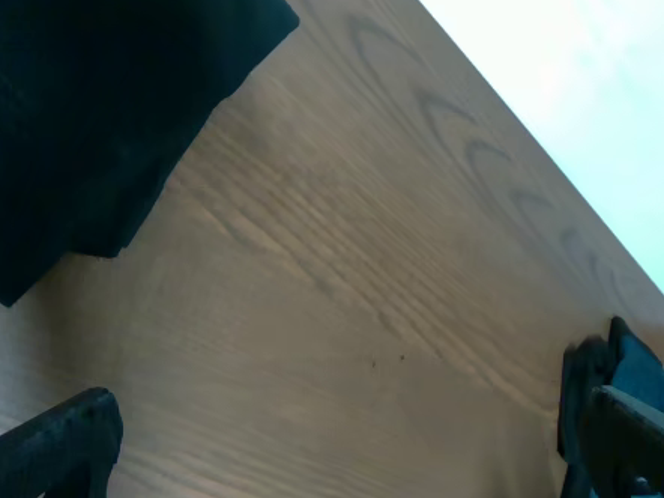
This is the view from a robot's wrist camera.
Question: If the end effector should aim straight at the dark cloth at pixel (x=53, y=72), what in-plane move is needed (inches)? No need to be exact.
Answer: left 6in, up 2in

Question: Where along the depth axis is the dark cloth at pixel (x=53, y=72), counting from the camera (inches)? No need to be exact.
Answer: 9in

